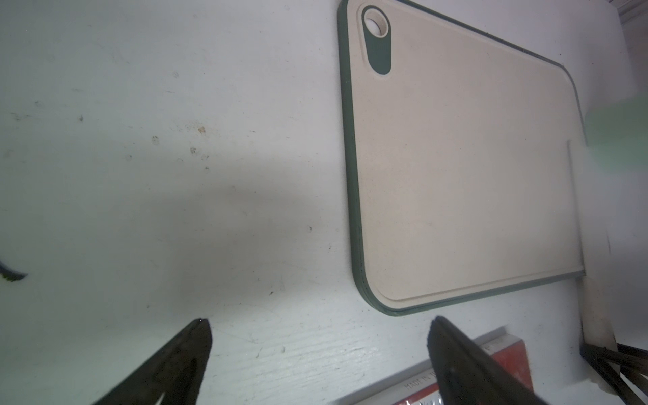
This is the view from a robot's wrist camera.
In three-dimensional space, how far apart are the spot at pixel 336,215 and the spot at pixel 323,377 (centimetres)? 11 cm
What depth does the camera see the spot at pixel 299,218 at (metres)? 0.17 m
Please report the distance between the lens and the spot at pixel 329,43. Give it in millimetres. 196 mm
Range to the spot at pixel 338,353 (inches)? 6 in
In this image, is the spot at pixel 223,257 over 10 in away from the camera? No
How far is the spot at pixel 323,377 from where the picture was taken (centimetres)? 16 cm
